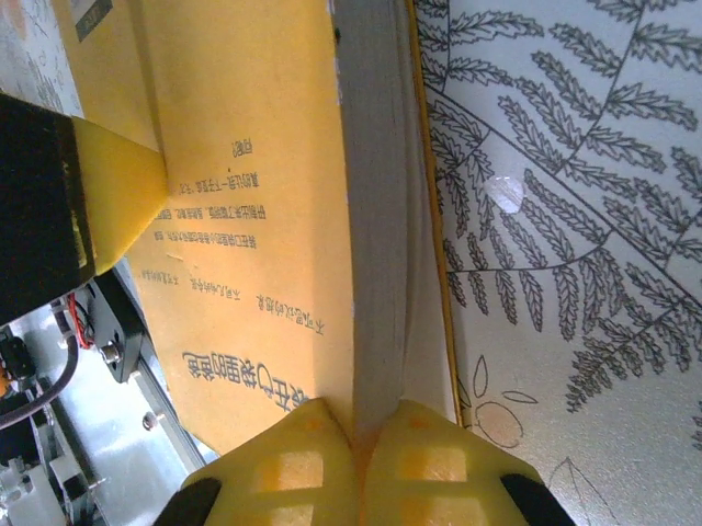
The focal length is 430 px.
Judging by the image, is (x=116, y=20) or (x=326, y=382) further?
(x=116, y=20)

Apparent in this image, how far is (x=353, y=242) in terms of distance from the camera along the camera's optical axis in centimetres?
7.3

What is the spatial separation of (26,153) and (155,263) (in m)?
0.071

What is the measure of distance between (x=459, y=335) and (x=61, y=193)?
0.287 feet

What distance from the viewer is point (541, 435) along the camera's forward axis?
83mm

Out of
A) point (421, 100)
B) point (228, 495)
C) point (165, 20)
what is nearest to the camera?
point (228, 495)

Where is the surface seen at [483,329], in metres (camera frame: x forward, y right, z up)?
(0.085, 0.026, -0.013)

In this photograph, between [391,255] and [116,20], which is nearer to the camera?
[391,255]

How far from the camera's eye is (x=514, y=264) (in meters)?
0.076

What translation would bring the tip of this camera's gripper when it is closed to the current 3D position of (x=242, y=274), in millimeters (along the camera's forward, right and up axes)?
(12, -29, 33)

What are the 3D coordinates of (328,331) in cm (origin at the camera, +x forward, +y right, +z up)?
(8.5, -0.5, -1.4)

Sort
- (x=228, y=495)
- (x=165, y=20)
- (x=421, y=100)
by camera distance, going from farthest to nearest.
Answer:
(x=165, y=20) > (x=421, y=100) > (x=228, y=495)

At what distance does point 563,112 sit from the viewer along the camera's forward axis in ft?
0.209

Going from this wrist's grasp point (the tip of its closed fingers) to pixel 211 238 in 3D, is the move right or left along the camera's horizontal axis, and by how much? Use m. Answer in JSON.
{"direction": "left", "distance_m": 0.039}

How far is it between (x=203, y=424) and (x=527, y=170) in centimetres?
15.1

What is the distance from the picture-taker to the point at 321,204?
0.076m

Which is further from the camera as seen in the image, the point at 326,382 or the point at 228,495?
the point at 326,382

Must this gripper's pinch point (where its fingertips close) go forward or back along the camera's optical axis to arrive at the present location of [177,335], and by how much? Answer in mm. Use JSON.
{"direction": "forward", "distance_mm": 63}

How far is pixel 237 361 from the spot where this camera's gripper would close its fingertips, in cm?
4.6

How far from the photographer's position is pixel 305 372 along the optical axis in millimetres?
96

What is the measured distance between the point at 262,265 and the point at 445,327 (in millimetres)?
43

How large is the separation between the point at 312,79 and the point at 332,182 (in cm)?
1.7

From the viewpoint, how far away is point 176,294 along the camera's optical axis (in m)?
0.143

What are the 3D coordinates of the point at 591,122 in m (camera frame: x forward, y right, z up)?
(0.062, 0.034, 0.020)

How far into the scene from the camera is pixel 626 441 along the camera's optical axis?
2.83 inches

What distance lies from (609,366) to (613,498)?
2.6cm

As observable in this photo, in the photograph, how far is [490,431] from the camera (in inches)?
3.58
